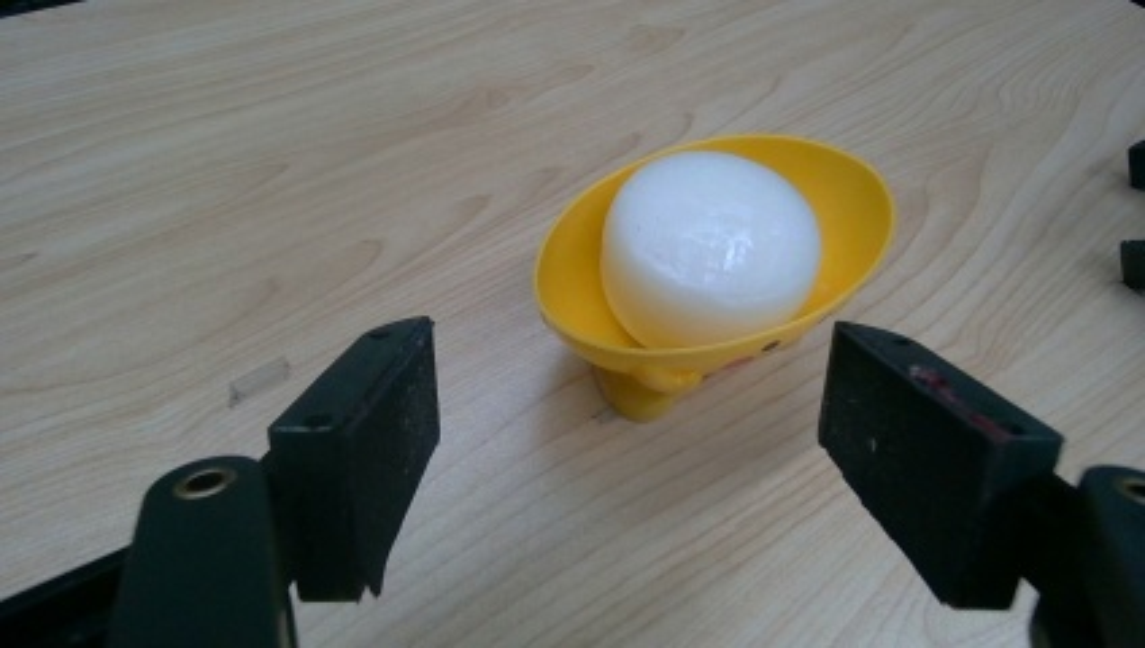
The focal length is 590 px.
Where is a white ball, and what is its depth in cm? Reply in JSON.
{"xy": [708, 252], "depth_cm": 16.4}
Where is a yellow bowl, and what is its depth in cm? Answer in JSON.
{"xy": [646, 376], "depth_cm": 16.9}
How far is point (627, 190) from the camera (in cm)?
17.9
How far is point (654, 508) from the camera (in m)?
0.189
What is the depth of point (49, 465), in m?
0.184
